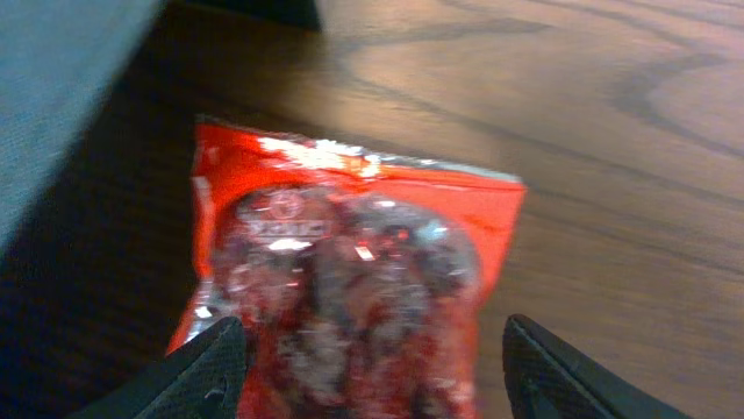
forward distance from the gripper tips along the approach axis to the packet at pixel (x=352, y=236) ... 2.1 cm.
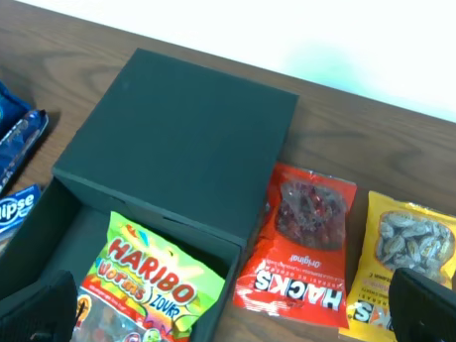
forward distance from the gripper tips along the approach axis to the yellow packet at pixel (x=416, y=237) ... 21.6 cm.
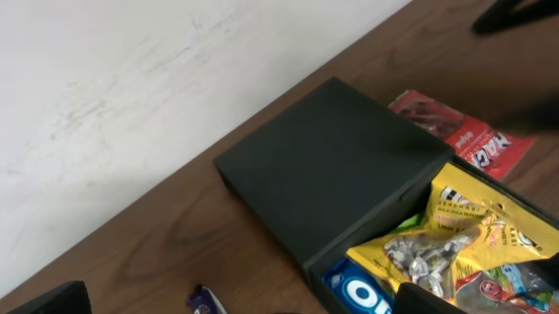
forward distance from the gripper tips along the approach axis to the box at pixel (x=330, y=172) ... 25.9 cm.
